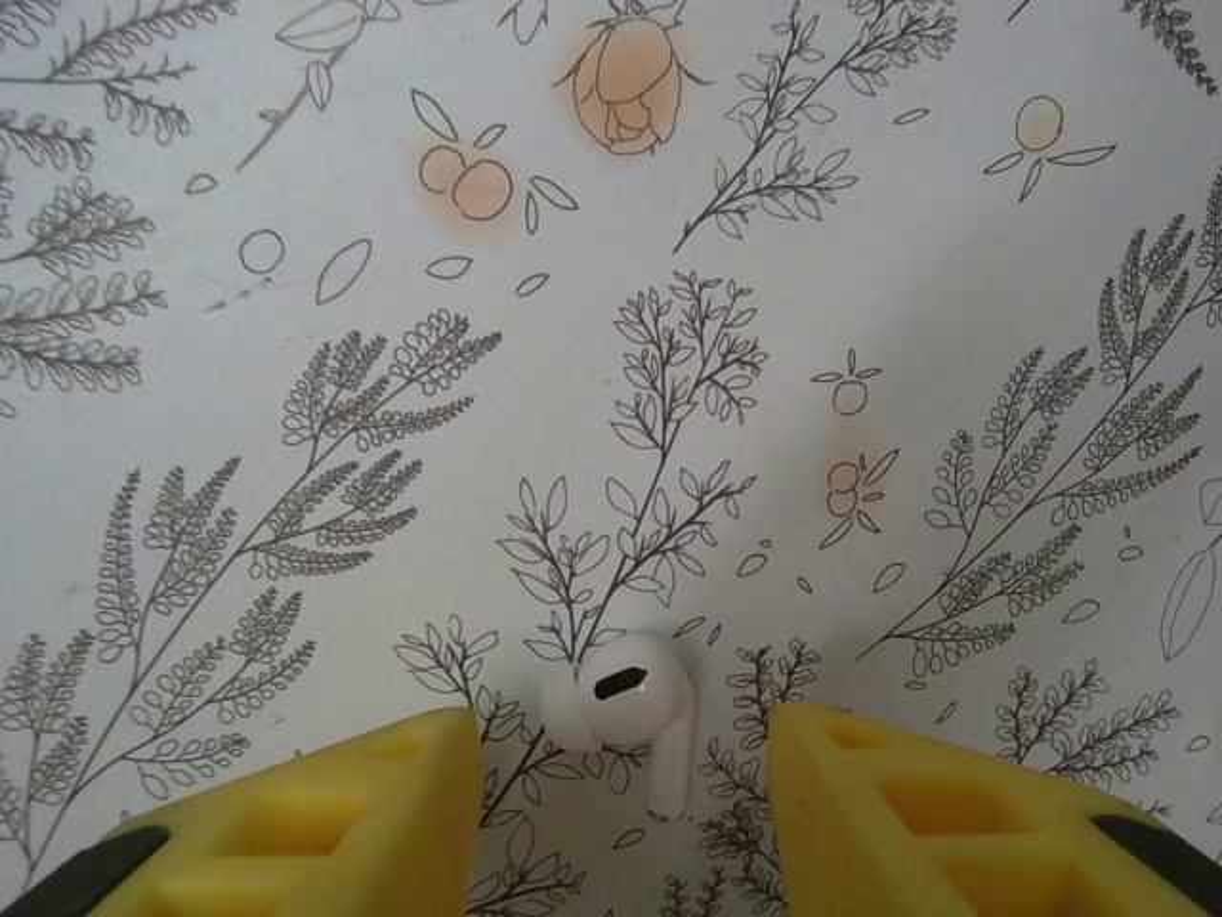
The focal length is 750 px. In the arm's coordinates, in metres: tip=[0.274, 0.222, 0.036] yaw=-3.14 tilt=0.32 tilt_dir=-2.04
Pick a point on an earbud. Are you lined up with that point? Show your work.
Earbud: at (631, 696)
Spot straight below the gripper: (611, 696)
Offset right in the image ≈ 0.003 m
Offset up in the image ≈ 0.001 m
Image right, in the arm's axes = (cos(yaw), sin(yaw)) = (cos(-3.14), sin(-3.14)) = (-1.000, -0.002)
Image up, in the arm's axes = (-sin(yaw), cos(yaw)) = (0.002, -1.000)
Move = offset right × image right + offset up × image up = 0.003 × (-1.000, -0.002) + 0.001 × (0.002, -1.000) = (-0.003, -0.001) m
Target = tip + move = (0.274, 0.222) + (-0.003, -0.001) = (0.271, 0.221) m
Distance to move = √((-0.003)² + (-0.001)²) = 0.003 m
Lined up (within 0.02 m)? 0.003 < 0.02, so yes
